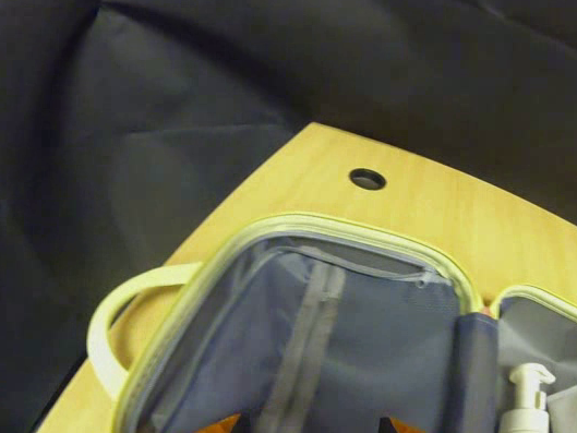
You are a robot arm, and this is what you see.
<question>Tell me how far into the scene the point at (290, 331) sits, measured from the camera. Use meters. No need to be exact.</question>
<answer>0.31 meters</answer>
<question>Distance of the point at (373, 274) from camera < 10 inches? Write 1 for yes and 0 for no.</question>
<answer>0</answer>
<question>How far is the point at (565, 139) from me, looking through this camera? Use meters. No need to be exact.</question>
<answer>0.39 meters</answer>
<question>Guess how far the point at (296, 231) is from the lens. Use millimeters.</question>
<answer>365 millimeters</answer>
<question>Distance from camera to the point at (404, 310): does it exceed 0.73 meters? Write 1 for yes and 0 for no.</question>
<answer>0</answer>
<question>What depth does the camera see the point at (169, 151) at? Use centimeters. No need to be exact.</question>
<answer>70 centimeters</answer>
